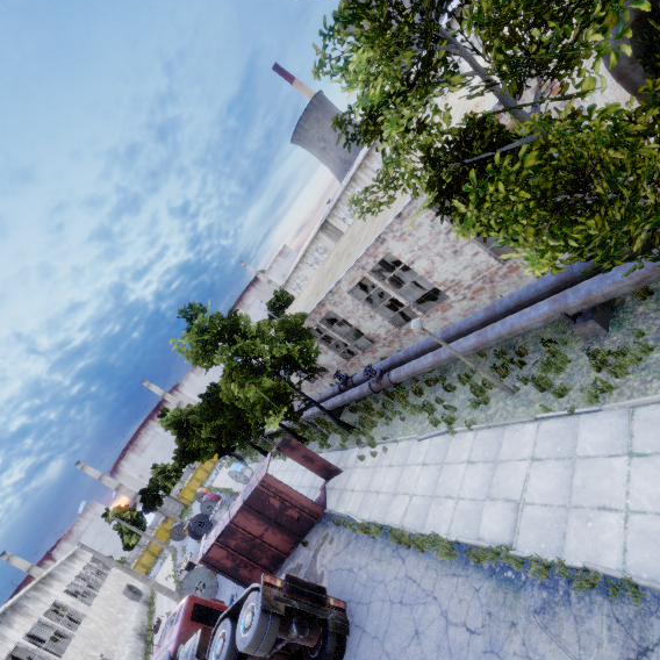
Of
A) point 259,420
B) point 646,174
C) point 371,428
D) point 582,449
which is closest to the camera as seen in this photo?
point 646,174

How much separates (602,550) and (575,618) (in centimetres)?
114

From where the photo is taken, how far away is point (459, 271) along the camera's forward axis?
45.1 feet

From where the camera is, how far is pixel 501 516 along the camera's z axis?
8.14 m

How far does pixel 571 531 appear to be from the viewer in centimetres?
676

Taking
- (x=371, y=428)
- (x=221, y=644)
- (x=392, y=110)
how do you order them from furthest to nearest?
1. (x=371, y=428)
2. (x=221, y=644)
3. (x=392, y=110)

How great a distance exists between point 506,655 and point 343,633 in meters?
5.04

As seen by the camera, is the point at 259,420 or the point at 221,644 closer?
the point at 221,644

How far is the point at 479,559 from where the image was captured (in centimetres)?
785

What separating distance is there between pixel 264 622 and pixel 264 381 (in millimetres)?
10204

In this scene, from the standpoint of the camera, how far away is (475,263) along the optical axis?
518 inches

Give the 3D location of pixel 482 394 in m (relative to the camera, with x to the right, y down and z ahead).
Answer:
(4.57, 1.96, 11.35)

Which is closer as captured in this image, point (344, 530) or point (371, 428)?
point (344, 530)

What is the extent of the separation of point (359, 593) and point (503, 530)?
5174 mm

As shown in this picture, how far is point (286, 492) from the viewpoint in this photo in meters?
15.3

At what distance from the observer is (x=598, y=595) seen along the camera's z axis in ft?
19.1

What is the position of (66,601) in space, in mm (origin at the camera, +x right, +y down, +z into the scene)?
(-20442, 21062, 27623)

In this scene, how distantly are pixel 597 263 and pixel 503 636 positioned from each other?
653 cm

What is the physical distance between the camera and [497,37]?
14.4 feet

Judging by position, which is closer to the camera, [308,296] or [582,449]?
[582,449]

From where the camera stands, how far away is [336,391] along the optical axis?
70.0 feet

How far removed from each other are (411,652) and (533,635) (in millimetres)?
3098

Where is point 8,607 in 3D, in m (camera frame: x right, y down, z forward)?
(-20.29, 17.50, 22.32)
